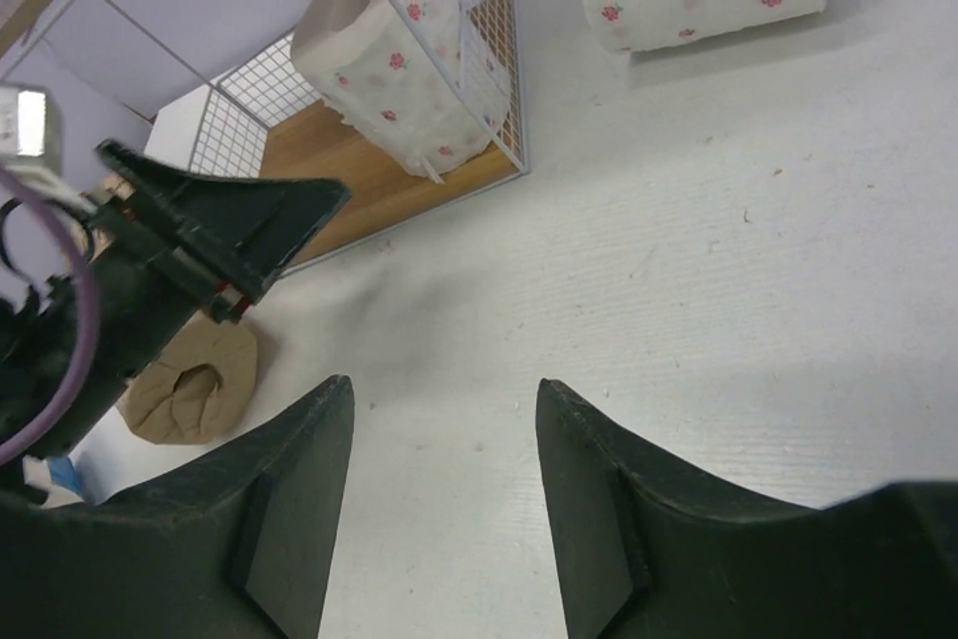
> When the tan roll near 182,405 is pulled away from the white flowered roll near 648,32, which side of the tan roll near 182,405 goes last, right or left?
right
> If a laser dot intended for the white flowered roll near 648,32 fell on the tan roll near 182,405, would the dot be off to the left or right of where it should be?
left
